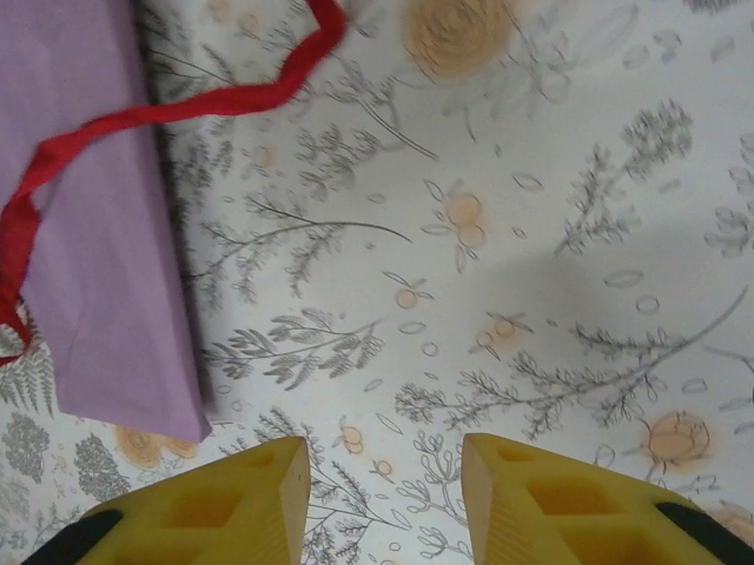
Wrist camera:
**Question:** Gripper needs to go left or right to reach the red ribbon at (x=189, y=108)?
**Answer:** It's left for the red ribbon at (x=189, y=108).

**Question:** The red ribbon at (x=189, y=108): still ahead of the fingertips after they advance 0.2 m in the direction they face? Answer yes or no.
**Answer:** no

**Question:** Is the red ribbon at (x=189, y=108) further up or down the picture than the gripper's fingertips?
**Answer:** The red ribbon at (x=189, y=108) is further up in the picture.

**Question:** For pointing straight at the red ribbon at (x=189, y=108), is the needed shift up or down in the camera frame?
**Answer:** Shift up, then it points at the red ribbon at (x=189, y=108).

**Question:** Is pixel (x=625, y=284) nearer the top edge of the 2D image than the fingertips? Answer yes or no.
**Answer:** Yes.

